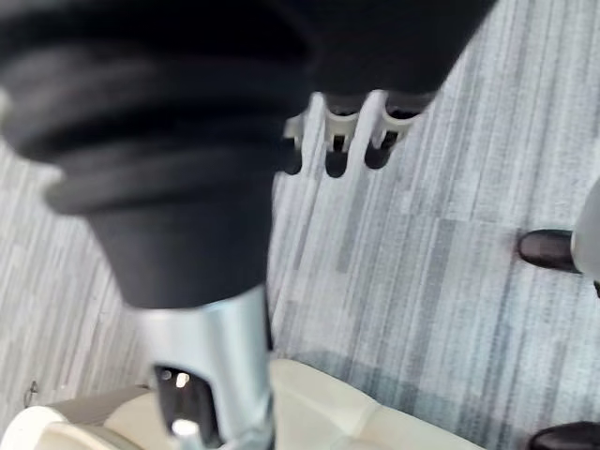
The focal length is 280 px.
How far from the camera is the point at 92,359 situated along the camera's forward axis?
1.046 meters

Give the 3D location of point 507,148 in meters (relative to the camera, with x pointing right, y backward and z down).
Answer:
(0.385, -0.506, -0.155)

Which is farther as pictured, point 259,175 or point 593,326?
point 593,326

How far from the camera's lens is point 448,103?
0.568 metres

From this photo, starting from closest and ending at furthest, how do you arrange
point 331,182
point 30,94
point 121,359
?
point 30,94
point 331,182
point 121,359

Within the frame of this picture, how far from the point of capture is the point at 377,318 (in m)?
0.565

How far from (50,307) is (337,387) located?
4.670ft

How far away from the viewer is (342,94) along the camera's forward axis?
0.078 meters

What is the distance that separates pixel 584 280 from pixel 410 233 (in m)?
0.264

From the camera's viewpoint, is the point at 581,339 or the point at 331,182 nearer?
the point at 581,339

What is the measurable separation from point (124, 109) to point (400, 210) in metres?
0.589

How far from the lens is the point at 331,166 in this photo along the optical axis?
0.587ft

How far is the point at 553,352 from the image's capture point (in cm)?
43.3

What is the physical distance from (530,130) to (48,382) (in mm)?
1799

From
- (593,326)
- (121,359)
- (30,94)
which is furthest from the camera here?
(121,359)

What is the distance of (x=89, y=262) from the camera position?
1.178m

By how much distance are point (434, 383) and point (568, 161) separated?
17.20 inches

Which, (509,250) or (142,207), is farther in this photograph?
(509,250)

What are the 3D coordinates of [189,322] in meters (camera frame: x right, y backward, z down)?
(-0.020, -0.055, 0.017)

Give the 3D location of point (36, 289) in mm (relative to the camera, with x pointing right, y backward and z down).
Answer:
(-1283, -1409, 272)

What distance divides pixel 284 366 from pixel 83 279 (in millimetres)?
1030

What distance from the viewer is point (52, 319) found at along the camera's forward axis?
126.4 centimetres

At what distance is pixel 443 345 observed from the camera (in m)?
0.503
